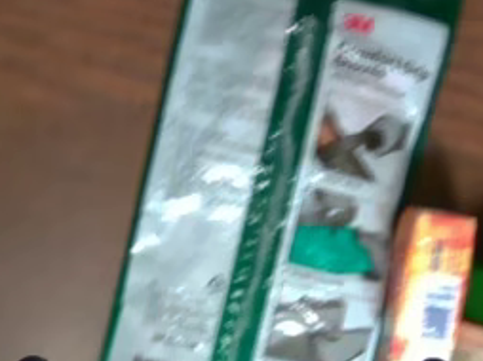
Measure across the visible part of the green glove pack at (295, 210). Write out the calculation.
True span ≈ 12.2 cm
Endpoints: (146, 175), (388, 233)
Span in pixels = √((388 - 146)² + (233 - 175)²) = 249 px
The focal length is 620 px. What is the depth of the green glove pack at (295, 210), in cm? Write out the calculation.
Distance = focal length × true span / span in pixels = 620 × 12.2 / 249 = 30.4 cm
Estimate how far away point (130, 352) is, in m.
0.304
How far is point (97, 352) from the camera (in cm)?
31.3
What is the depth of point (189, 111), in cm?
30.4
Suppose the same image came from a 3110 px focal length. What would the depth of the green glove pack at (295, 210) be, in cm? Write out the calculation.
Distance = focal length × true span / span in pixels = 3110 × 12.2 / 249 = 152.4 cm
